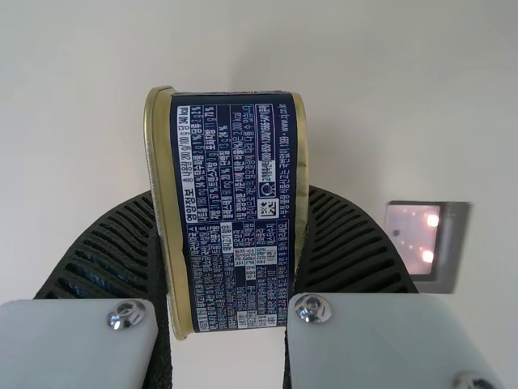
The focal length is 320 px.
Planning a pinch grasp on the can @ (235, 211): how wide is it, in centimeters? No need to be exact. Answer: about 5 centimetres
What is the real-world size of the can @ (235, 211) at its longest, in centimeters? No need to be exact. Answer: about 8 centimetres
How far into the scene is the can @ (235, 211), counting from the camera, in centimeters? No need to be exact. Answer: about 10 centimetres
